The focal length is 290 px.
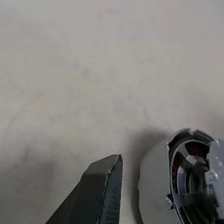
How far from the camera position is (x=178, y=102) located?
0.808ft

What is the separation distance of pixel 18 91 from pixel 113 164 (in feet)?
0.275

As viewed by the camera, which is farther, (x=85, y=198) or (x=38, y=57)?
(x=38, y=57)

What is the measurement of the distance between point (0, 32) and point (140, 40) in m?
0.128

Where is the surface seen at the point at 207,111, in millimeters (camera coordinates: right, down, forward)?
(91, 0, 272)

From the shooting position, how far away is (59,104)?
166 millimetres

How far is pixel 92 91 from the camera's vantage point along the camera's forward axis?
188mm

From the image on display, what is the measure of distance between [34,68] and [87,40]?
5.8 cm

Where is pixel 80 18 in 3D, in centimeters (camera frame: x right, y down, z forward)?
(-2.3, -6.8, 22.3)

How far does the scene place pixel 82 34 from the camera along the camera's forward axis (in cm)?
21.4

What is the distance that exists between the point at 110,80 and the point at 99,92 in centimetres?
1.7

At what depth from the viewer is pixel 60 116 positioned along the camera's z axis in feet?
0.532

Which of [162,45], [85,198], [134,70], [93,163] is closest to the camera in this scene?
[85,198]

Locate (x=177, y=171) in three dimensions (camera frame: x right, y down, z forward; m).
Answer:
(0.035, 0.032, 0.153)

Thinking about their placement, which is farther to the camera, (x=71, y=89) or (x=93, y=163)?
(x=71, y=89)

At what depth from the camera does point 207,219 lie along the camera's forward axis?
5.58 inches

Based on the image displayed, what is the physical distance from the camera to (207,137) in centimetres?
21.1

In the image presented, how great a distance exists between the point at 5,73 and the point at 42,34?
45 millimetres

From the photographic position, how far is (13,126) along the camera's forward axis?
0.464 ft

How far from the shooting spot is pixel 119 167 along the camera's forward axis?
0.343 feet

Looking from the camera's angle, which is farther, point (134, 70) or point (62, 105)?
point (134, 70)

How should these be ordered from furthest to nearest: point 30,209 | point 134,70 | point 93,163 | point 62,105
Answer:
point 134,70 → point 62,105 → point 30,209 → point 93,163
